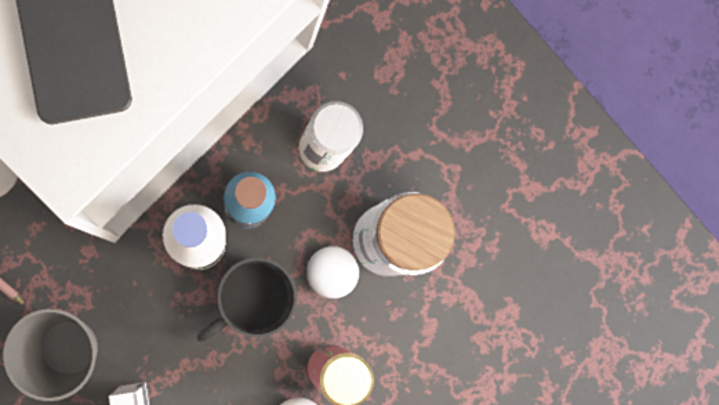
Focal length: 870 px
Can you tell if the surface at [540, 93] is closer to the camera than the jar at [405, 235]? no
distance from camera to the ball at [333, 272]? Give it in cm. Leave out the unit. 93.1
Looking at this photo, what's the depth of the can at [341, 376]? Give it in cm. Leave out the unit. 84.5
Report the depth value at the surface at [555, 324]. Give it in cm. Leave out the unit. 102.1
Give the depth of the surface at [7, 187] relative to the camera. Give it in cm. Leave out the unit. 92.8
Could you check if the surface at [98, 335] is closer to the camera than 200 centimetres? yes
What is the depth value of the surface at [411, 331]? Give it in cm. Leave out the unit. 99.5
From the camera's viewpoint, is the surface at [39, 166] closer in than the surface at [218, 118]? yes
